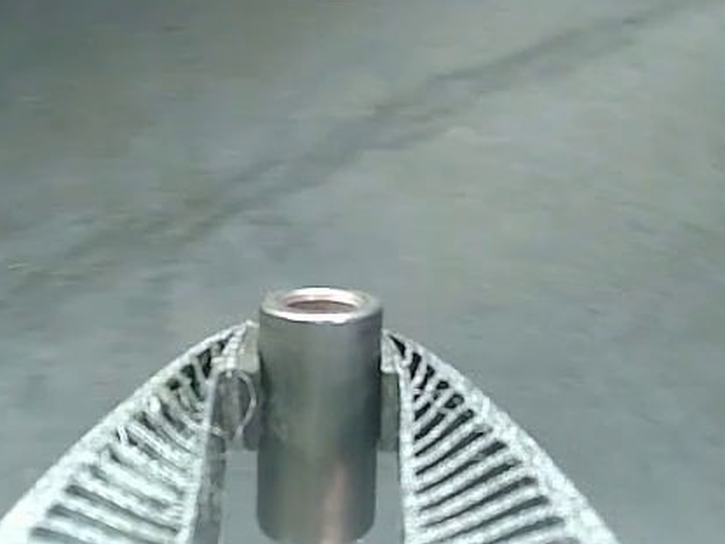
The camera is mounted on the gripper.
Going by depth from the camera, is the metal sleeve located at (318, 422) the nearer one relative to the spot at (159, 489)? No
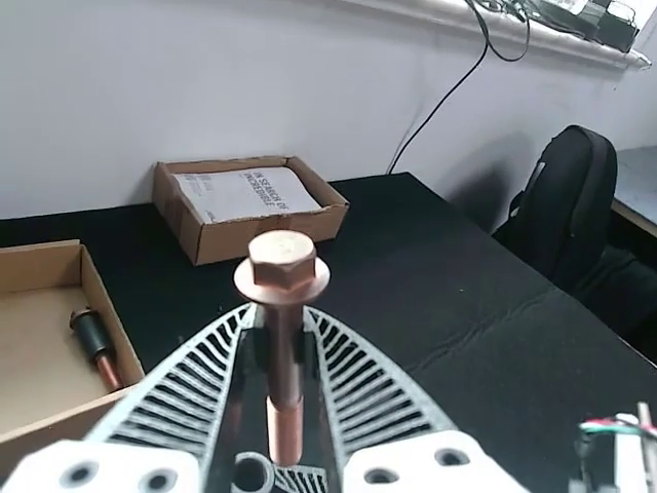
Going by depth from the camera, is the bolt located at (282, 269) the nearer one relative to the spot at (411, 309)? Yes
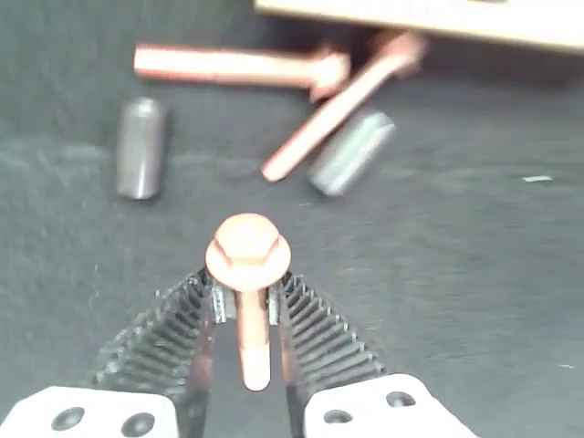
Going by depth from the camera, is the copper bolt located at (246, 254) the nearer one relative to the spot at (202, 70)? Yes
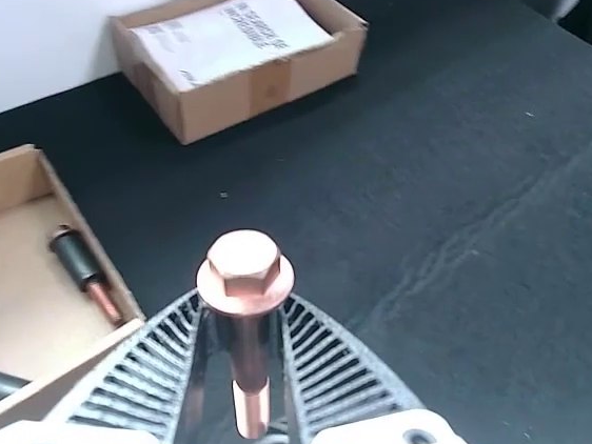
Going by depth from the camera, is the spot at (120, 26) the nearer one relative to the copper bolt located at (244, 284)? No
